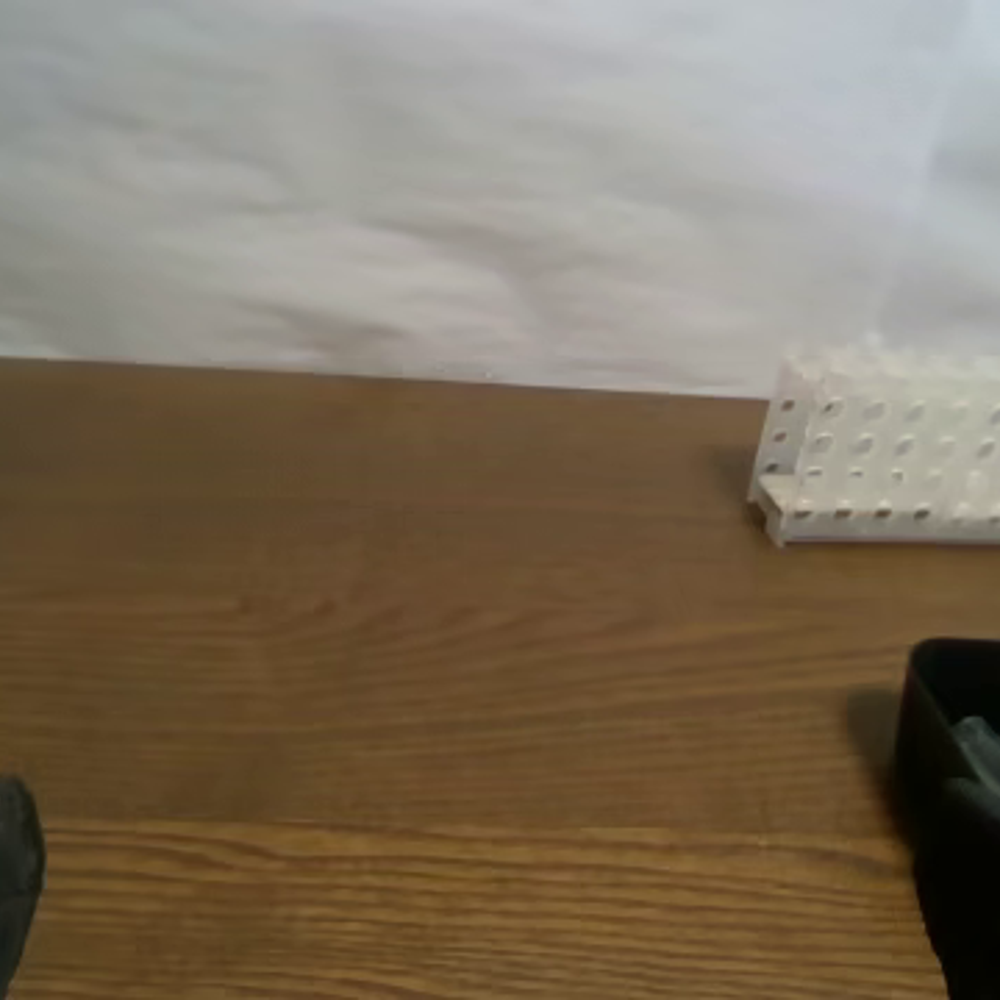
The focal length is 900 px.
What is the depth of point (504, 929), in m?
0.27
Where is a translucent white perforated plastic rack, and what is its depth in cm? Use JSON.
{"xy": [926, 448], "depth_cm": 45.5}
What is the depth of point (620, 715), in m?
0.36
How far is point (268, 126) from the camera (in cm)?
54.9
